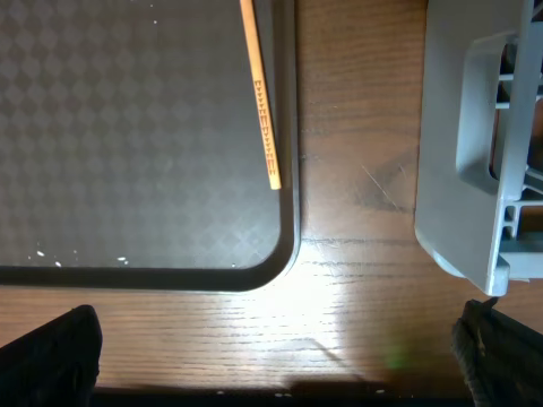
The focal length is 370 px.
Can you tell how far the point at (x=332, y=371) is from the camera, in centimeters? I'd estimate 30.1 cm.
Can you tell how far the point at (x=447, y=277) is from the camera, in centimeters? I'd estimate 26.6 cm.
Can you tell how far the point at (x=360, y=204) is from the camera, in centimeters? I'd estimate 25.7 cm.
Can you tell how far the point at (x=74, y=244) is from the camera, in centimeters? I'd estimate 29.2 cm.
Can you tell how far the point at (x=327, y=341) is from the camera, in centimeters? I'd estimate 29.4 cm.
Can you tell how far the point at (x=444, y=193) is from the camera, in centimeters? I'd estimate 20.3 cm.
